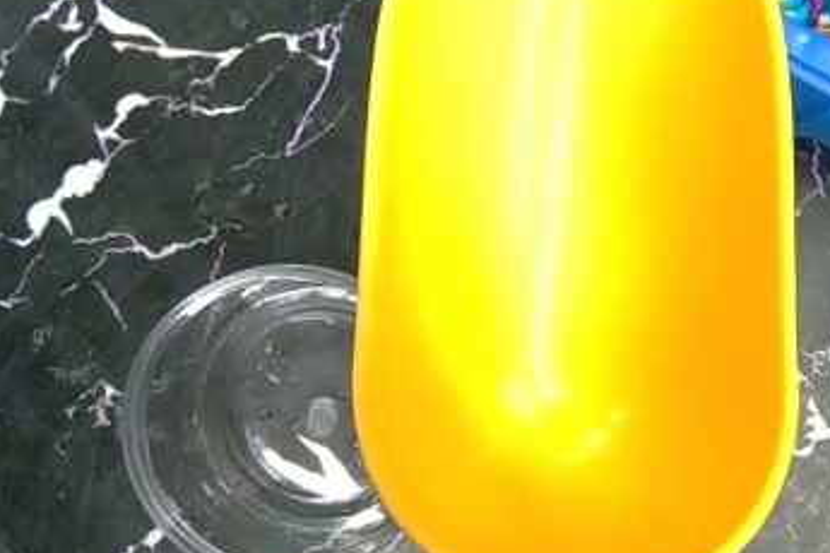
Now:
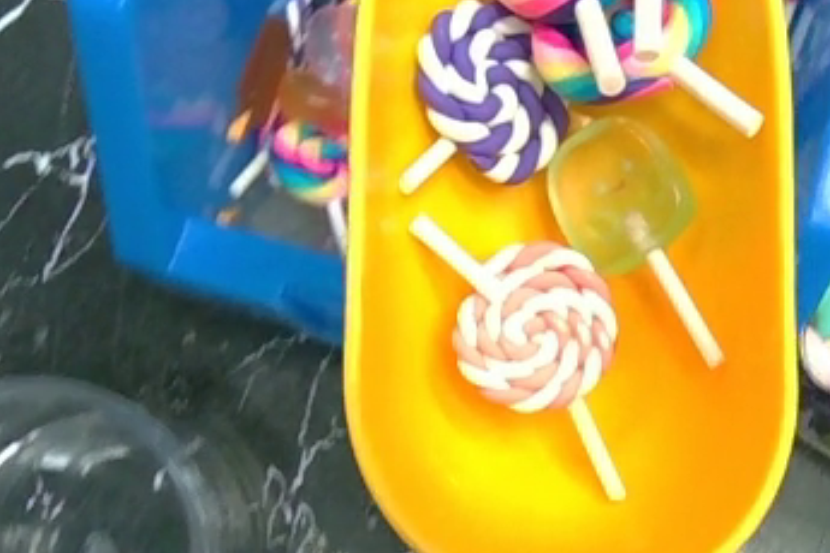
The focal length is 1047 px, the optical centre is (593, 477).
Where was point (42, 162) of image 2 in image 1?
[291, 42]
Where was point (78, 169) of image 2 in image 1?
[324, 53]
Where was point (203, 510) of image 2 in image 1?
hidden
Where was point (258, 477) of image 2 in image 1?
hidden
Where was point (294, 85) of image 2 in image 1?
hidden
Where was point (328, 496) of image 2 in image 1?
hidden
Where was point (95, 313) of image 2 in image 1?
[330, 194]
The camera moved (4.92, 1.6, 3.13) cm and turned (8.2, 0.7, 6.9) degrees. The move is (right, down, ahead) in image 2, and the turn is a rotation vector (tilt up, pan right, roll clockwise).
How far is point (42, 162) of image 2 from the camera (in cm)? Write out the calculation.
In image 1: (291, 42)
Lens distortion: small
Without the rotation = (291, 42) rotated by (-8.2, -0.7, -6.9) degrees = (252, 245)
Shift in x = 252 − 42 = 210 px
Pixels from centre = 252 − 593 = -341 px
Depth = (focal length × move right − pixels from centre × move ahead) / shift = (1047 × 4.92 − (-341) × 3.13) / 210 = (5151.24 − (-1067.33)) / 210 = 6218.57 / 210 = 29.6 cm
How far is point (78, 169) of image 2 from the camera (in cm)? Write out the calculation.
In image 1: (324, 53)
Lens distortion: small
Without the rotation = (324, 53) rotated by (-8.2, -0.7, -6.9) degrees = (284, 252)
Shift in x = 284 − 78 = 206 px
Pixels from centre = 284 − 593 = -309 px
Depth = (focal length × move right − pixels from centre × move ahead) / shift = (1047 × 4.92 − (-309) × 3.13) / 206 = (5151.24 − (-967.17)) / 206 = 6118.41 / 206 = 29.7 cm
